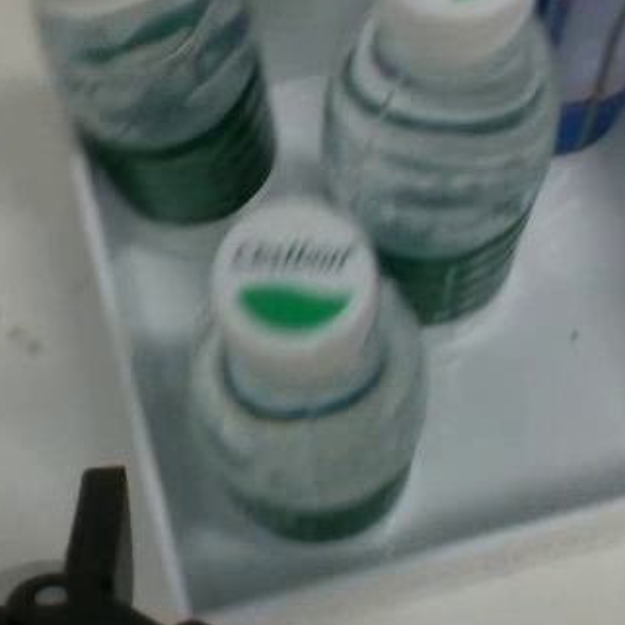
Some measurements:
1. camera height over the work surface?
The camera is at 15.8 inches.
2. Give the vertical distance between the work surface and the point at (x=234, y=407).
Its height is 5.7 inches.
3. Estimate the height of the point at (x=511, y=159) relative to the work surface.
Its height is 5.4 inches.
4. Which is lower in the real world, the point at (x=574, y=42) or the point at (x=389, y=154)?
The point at (x=574, y=42) is lower.
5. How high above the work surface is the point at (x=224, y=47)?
Its height is 5.0 inches.
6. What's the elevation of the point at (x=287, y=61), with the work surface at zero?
It's 0.8 inches up.
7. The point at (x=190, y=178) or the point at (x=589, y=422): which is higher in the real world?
It's the point at (x=190, y=178).
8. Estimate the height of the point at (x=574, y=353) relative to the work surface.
Its height is 0.0 inches.
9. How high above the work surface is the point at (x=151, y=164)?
Its height is 3.4 inches.
